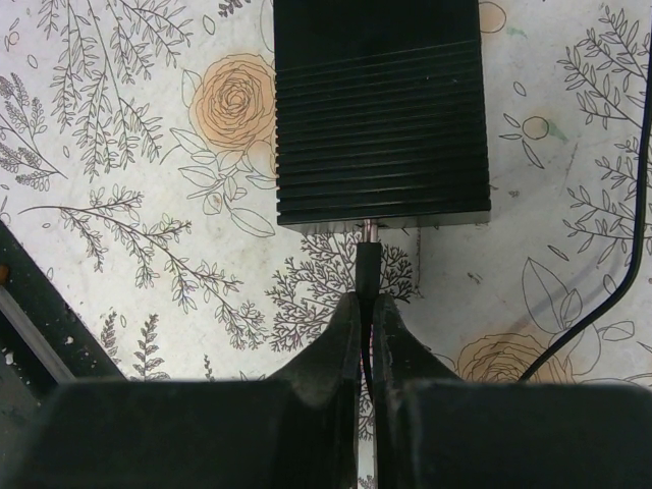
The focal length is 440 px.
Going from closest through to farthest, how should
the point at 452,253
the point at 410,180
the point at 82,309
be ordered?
the point at 410,180 → the point at 452,253 → the point at 82,309

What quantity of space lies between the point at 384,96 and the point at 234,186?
7.3 centimetres

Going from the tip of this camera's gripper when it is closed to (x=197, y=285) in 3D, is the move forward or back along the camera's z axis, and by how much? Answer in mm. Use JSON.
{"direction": "forward", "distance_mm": 32}

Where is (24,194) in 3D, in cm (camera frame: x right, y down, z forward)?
(-13.4, -2.3, 21.1)

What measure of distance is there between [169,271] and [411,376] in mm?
132

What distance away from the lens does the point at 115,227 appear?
194 mm

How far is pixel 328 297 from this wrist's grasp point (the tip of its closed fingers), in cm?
1.9

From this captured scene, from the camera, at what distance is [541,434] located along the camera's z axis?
3.0cm

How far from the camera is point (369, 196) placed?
13.1 centimetres

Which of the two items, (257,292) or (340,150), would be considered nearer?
(340,150)

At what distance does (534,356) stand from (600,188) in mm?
59

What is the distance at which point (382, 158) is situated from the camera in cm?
13.1

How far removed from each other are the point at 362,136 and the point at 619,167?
8.4cm

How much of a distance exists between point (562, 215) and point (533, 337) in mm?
41

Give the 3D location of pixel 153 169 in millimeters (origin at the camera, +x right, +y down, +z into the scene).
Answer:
(-71, -31, 190)

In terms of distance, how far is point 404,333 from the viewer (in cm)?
10.4

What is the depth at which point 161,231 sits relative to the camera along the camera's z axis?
0.187 meters

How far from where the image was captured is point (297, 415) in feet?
0.129

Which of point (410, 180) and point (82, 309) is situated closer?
point (410, 180)

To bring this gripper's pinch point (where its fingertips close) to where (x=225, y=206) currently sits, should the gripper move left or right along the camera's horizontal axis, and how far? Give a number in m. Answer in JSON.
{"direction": "left", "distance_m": 0.053}

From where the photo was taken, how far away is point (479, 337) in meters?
0.144

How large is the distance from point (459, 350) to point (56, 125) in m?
0.197

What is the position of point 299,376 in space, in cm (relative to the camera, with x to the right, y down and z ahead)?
(-0.5, 2.4, 8.0)

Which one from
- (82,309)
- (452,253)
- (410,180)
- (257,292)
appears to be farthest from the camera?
(82,309)

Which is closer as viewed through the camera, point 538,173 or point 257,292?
point 538,173

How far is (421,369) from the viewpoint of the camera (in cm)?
8.2

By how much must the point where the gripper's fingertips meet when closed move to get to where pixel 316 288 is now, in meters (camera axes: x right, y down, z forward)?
(-0.017, -0.004, 0.015)
